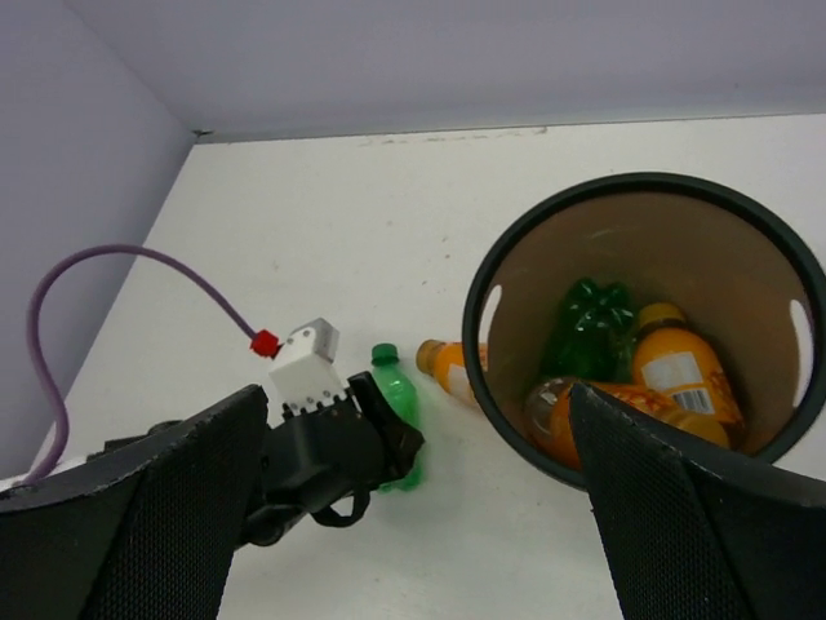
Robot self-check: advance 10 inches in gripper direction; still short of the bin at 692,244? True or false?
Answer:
False
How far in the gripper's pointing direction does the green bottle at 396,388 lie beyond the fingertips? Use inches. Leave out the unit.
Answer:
8.3
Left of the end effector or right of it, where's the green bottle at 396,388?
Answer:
left
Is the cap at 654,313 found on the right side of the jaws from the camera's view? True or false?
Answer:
True
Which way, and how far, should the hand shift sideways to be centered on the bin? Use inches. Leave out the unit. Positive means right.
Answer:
7.1
